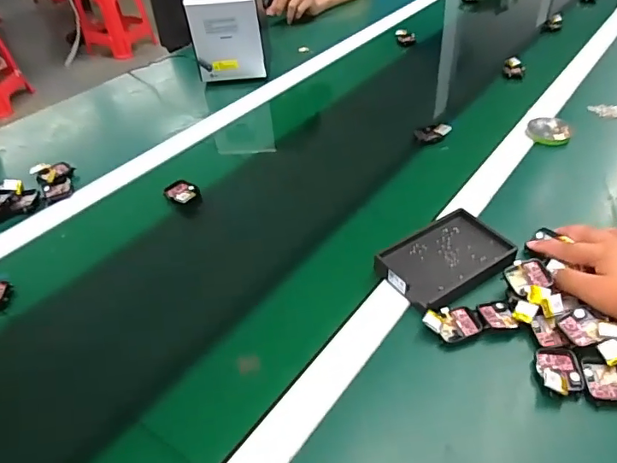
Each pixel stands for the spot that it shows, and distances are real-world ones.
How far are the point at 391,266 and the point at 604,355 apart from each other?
0.218 meters

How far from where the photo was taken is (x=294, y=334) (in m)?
0.516

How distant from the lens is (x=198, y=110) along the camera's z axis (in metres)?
1.086

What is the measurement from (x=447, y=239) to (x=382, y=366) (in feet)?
0.578

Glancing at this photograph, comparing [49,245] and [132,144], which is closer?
[49,245]

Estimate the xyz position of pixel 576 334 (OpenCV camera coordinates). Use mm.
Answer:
(254, 97, 440)

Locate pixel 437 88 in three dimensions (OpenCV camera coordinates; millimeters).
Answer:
(426, -470, 1598)

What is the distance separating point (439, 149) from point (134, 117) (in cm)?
59.8

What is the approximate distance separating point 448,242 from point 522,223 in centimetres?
26.5

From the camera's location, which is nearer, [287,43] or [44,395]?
[44,395]

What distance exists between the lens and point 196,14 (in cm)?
87.7

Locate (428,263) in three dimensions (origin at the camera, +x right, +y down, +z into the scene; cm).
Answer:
(13.3, 3.6, 52.7)

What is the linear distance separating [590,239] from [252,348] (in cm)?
37.6

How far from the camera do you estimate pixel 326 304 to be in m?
0.558

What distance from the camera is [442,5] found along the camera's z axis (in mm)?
1395

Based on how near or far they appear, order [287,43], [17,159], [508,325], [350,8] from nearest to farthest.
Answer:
[508,325]
[17,159]
[287,43]
[350,8]

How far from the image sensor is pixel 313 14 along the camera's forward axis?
1196 mm

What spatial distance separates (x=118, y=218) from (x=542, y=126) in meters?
0.651

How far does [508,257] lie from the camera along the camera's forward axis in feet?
1.647

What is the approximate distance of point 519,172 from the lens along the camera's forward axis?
2.414 feet

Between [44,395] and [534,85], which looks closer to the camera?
[44,395]

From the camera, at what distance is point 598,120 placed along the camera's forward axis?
2.402 feet

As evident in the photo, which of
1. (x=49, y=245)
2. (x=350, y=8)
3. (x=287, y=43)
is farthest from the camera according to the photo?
(x=350, y=8)
